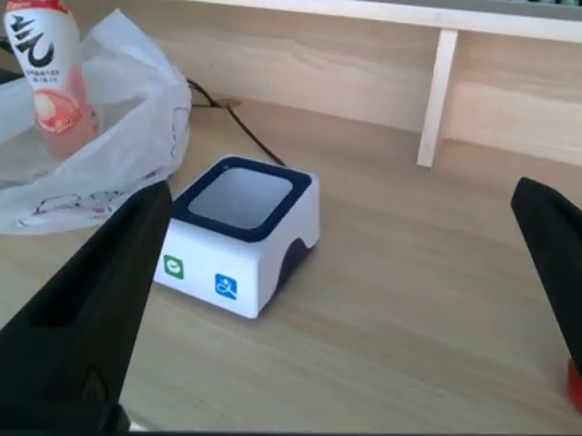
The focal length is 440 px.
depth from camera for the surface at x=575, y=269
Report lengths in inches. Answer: approximately 3.5 in
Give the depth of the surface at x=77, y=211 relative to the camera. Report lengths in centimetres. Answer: approximately 39.4 cm
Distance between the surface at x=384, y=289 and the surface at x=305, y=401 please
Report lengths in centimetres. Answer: approximately 11.4 cm
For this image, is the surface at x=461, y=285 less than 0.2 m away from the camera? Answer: no
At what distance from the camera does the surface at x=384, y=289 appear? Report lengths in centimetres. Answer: approximately 33.6 cm
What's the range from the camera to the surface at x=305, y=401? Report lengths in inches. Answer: approximately 10.1 in
